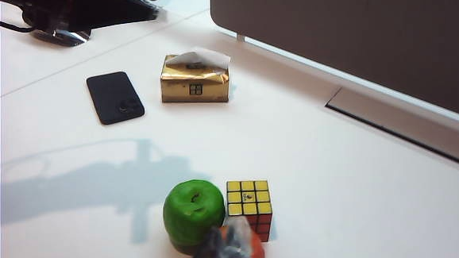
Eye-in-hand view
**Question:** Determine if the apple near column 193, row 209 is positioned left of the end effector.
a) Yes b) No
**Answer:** a

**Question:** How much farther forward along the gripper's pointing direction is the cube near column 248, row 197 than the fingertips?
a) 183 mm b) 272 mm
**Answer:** b

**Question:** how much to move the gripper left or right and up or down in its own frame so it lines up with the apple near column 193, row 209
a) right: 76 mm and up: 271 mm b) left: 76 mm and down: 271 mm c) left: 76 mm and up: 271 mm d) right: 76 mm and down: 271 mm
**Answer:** b

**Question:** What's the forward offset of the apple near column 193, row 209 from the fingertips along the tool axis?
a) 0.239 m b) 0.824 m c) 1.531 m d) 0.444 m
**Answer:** a

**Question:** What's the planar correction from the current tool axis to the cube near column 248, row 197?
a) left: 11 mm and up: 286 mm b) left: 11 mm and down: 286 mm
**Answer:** b

